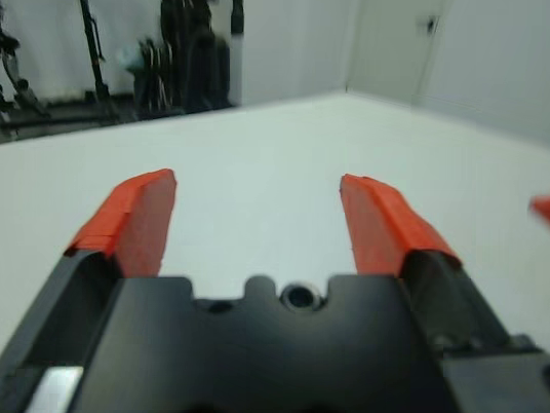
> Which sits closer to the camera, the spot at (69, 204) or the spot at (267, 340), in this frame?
The spot at (267, 340).
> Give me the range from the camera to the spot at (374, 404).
0.042 m.
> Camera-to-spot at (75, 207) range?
0.327 m.
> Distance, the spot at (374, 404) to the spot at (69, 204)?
0.377 m.
